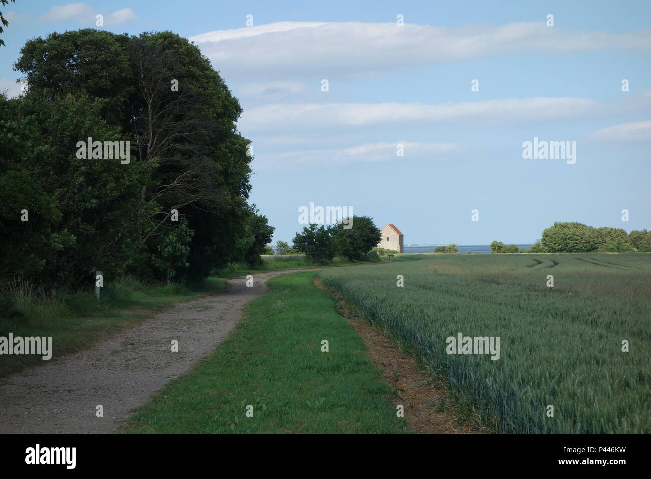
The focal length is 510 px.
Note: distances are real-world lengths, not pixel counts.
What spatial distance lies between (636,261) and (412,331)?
45.1 metres

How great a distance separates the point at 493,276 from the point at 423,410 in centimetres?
2564

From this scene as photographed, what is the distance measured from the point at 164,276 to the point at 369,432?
2319cm

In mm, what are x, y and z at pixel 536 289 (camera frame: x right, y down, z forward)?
(8615, 2054, 20953)

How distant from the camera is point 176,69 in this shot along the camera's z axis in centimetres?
2617

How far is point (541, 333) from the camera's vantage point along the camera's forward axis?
9477 mm

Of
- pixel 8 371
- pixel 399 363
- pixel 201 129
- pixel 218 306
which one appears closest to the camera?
pixel 8 371

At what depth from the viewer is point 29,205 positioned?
11539 mm

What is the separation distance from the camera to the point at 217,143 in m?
29.3

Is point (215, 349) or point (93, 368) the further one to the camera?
point (215, 349)

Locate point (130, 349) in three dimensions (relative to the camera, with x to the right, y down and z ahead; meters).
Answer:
(-4.63, 2.61, 12.21)

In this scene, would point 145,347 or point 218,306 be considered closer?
point 145,347

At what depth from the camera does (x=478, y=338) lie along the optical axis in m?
8.72

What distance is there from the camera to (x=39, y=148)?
10586 mm

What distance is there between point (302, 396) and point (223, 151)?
22.9 m

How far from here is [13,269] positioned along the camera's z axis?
1277 centimetres

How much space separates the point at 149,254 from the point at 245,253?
26.2m

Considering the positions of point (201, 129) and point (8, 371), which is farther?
point (201, 129)

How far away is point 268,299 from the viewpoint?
23734 millimetres

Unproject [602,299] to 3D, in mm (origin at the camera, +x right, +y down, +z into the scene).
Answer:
(8518, 1858, 15805)

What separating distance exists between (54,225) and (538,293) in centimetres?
1674

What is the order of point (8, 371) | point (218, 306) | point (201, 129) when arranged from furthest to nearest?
1. point (201, 129)
2. point (218, 306)
3. point (8, 371)

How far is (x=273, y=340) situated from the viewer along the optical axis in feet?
42.7
